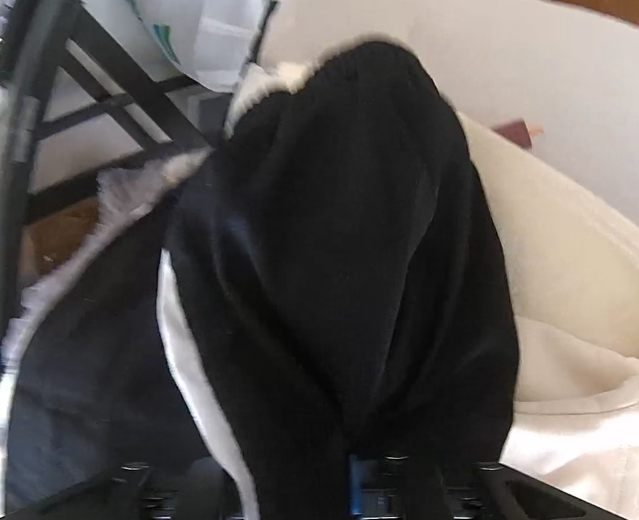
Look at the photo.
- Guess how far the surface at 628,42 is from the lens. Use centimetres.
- 19.4 cm
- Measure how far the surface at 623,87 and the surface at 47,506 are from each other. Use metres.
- 0.309 m
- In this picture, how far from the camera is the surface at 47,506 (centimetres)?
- 5.8 cm
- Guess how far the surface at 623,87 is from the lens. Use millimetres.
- 197 mm
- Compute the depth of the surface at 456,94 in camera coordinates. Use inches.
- 9.9 in
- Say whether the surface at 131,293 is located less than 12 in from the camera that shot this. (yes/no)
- yes
